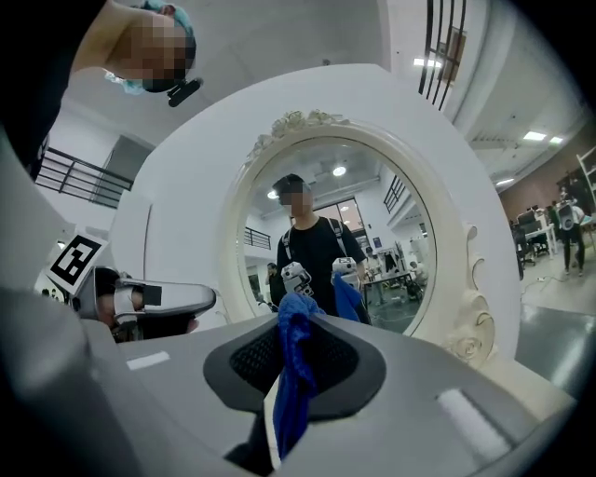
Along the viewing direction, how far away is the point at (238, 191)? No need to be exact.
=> Maybe 36 cm.
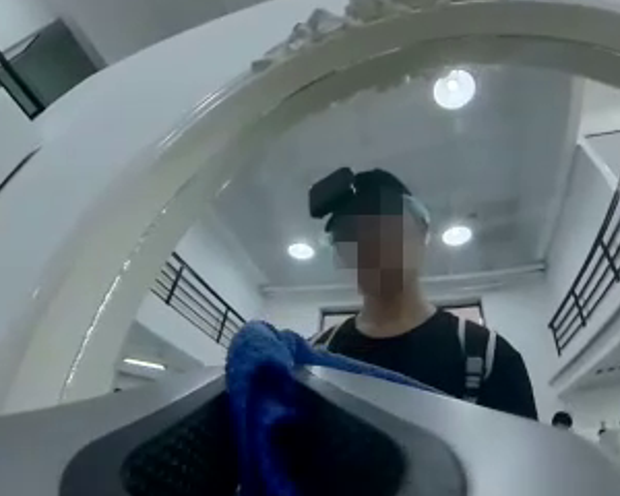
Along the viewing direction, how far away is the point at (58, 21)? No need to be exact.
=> Maybe 279 cm.
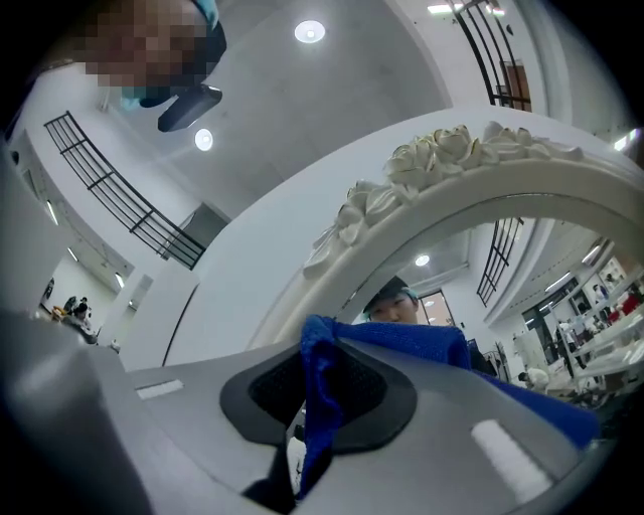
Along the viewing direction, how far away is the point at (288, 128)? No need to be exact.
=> Maybe 266 cm.
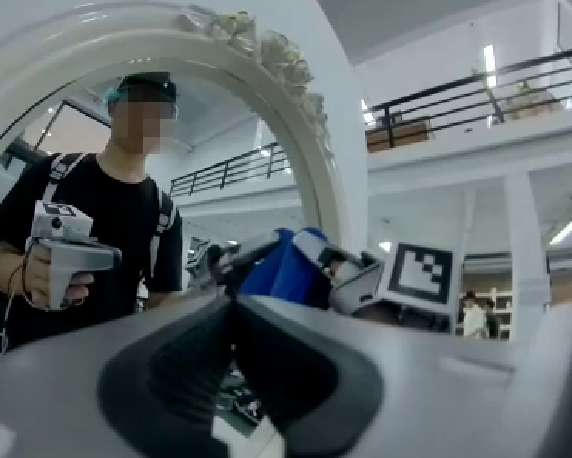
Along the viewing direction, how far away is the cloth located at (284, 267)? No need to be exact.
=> Maybe 30 cm.
